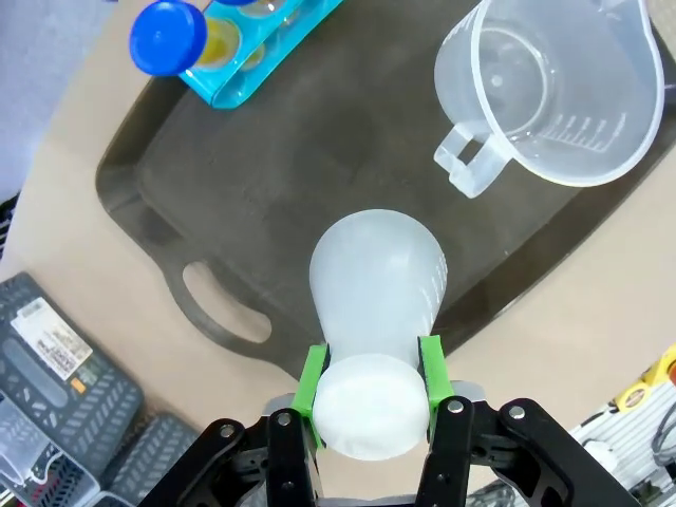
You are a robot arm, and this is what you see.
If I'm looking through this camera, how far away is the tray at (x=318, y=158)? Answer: 10.0 in or so.
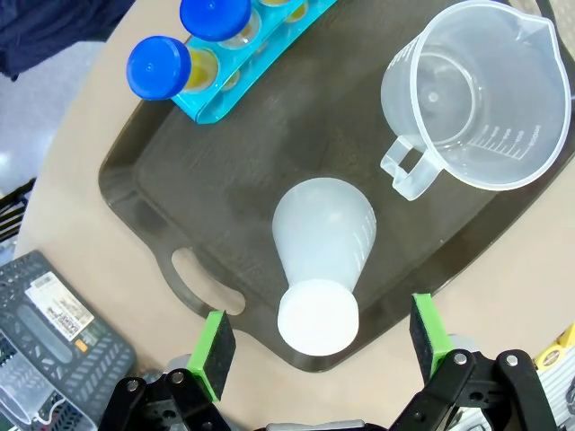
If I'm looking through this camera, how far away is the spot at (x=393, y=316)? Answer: 10.7 in or so.
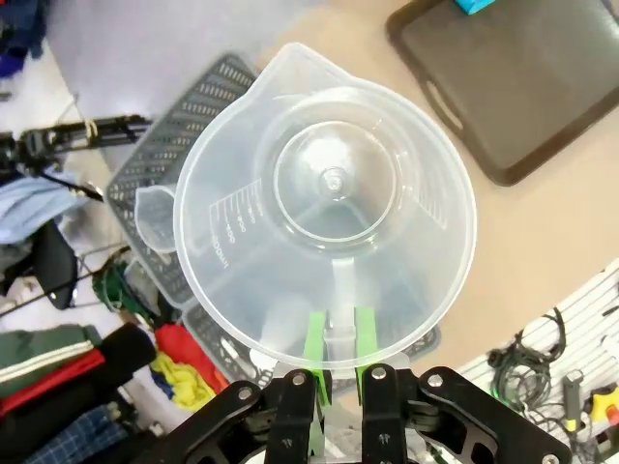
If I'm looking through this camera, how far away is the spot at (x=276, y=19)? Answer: 51.5 in or so.
